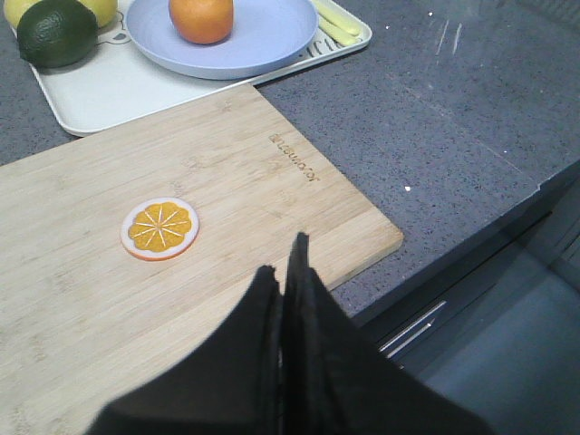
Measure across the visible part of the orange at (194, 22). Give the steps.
True size ≈ 6.7 cm
Opposite edges: (172, 22), (232, 22)
Size in pixels = 232 - 172 = 60 px
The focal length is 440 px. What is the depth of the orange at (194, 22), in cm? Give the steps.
Distance = focal length · true size / size in pixels = 440 · 6.7 / 60 = 49.1 cm
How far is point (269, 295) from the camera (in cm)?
10.5
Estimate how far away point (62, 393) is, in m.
0.263
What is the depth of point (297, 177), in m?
0.385
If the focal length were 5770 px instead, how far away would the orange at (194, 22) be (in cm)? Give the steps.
Distance = focal length · true size / size in pixels = 5770 · 6.7 / 60 = 644.3 cm
